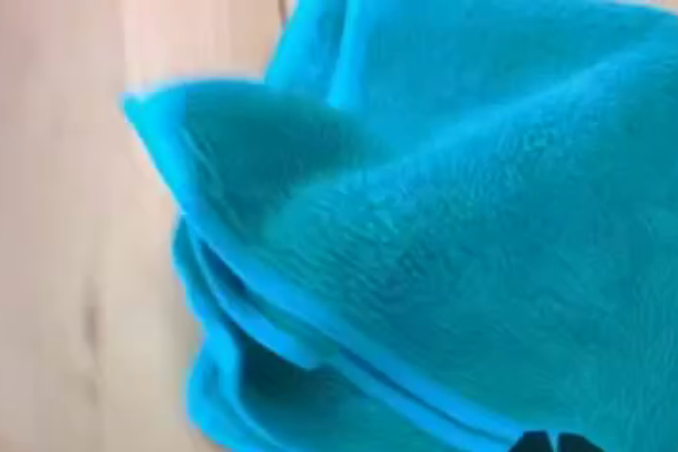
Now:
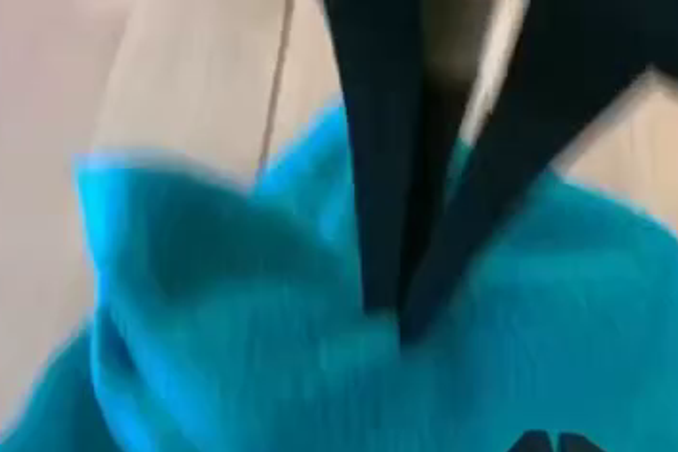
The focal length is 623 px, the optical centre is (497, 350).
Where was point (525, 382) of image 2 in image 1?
[596, 191]
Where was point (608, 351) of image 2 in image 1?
[656, 153]
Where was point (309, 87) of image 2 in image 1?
out of view
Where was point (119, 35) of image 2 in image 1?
out of view
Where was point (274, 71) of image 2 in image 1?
out of view
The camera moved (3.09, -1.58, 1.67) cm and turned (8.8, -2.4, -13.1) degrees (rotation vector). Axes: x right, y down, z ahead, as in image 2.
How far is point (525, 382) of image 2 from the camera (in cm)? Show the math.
Match in image 1: (596, 191)
Lens distortion: small
With the camera's turn undone = (596, 191) rotated by (-8.8, 2.4, 13.1) degrees = (642, 317)
Shift in x = 642 - 525 = 117 px
Pixels from centre = 642 - 497 = 145 px
Depth = (focal length * move right - pixels from centre * move ahead) / shift = (623 * 3.09 - 145 * 1.67) / 117 = (1925.07 - 242.15) / 117 = 1682.92 / 117 = 14.4 cm
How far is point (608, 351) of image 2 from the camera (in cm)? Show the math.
Match in image 1: (656, 153)
Lens distortion: small
With the camera's turn undone = (656, 153) rotated by (-8.8, 2.4, 13.1) degrees = (708, 294)
Shift in x = 708 - 608 = 100 px
Pixels from centre = 708 - 497 = 211 px
Depth = (focal length * move right - pixels from centre * move ahead) / shift = (623 * 3.09 - 211 * 1.67) / 100 = (1925.07 - 352.37) / 100 = 1572.7 / 100 = 15.7 cm
